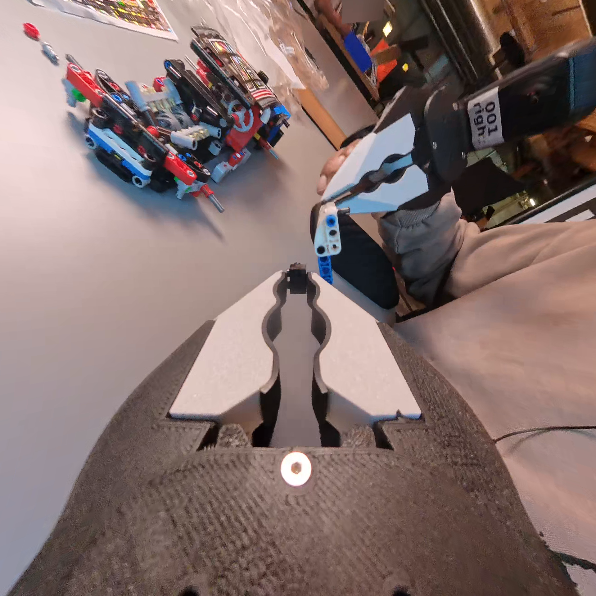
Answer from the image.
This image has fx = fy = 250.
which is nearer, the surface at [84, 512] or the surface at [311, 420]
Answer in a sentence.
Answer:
Checking the surface at [84, 512] against the surface at [311, 420], the one with less depth is the surface at [84, 512].
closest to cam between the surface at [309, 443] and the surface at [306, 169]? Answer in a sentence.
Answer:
Between the surface at [306, 169] and the surface at [309, 443], the nearer to the camera turns out to be the surface at [309, 443].
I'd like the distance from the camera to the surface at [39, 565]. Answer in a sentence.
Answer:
The distance from the camera to the surface at [39, 565] is 4 cm.
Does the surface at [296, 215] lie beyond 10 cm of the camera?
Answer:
yes
